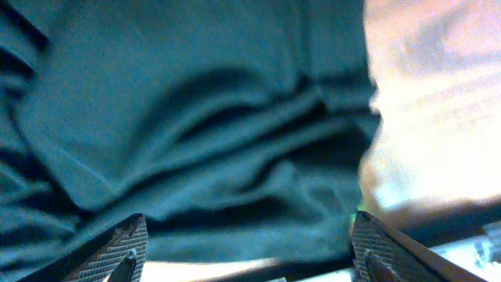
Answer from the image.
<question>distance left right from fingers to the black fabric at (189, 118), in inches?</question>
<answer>left by 1.4</answer>
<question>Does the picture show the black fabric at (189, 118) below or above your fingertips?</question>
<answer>above</answer>
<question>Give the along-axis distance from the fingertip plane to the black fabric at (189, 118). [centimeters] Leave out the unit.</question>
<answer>7.1</answer>
